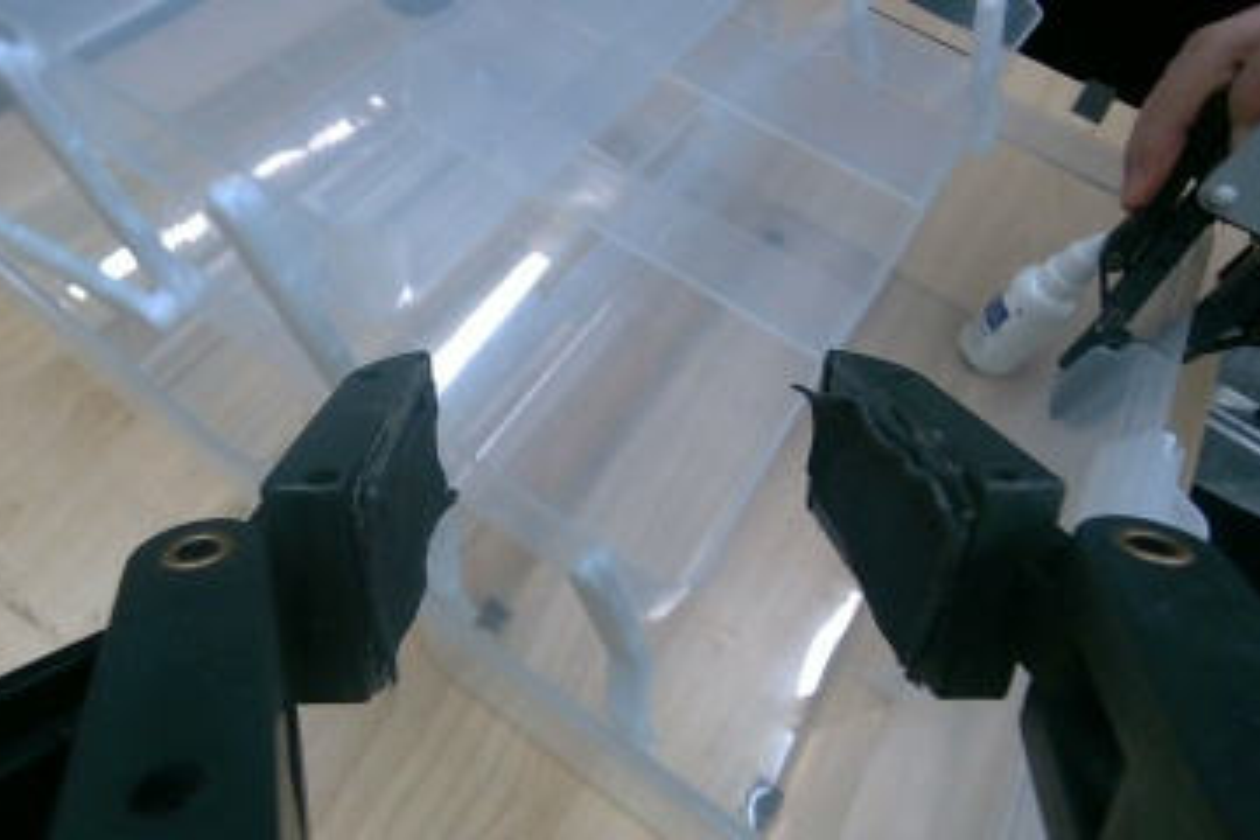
<question>Please report the distance between the lens and the bottle. Tell me briefly.</question>
<answer>Roughly 0.346 m.</answer>
<question>Width across the bottle, please. Tell me briefly.</question>
<answer>It measures about 0.029 m.</answer>
<question>Before I go further, how long is the bottle? Tell me briefly.</question>
<answer>About 0.082 m.</answer>
